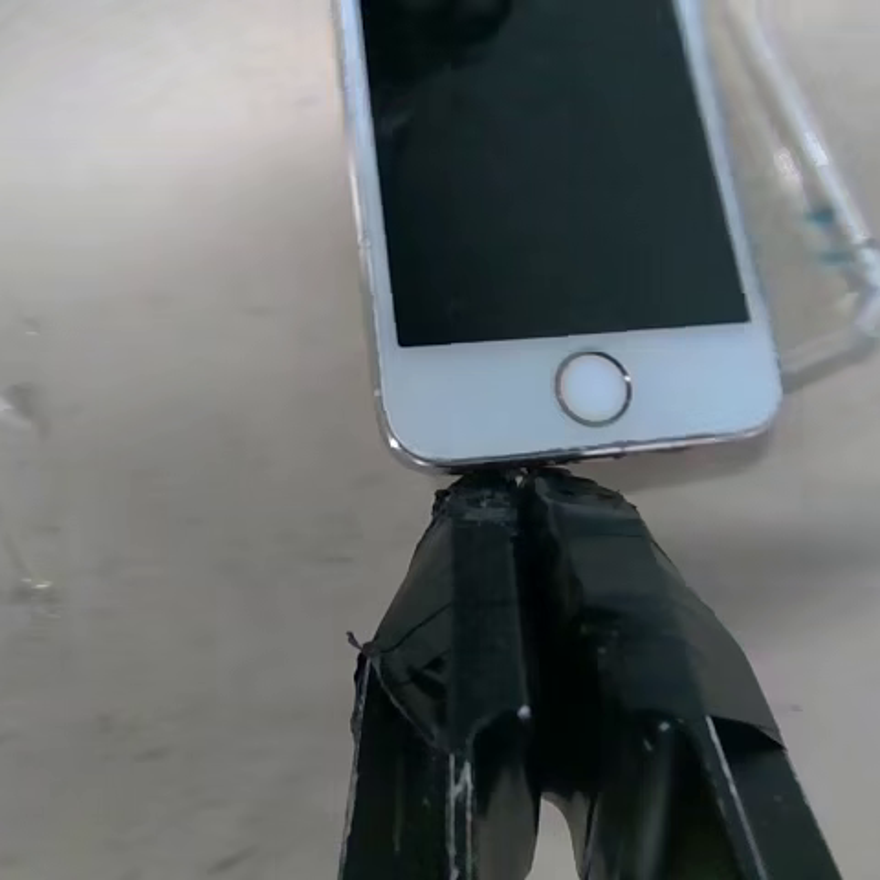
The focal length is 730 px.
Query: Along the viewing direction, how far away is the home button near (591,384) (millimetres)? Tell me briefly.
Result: The home button near (591,384) has a depth from the camera of 101 mm.
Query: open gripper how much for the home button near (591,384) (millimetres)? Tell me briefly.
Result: The estimated width of the home button near (591,384) is 11 mm.
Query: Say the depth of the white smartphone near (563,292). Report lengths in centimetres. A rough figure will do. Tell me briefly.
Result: Looking through the camera, the white smartphone near (563,292) is about 10 cm away.
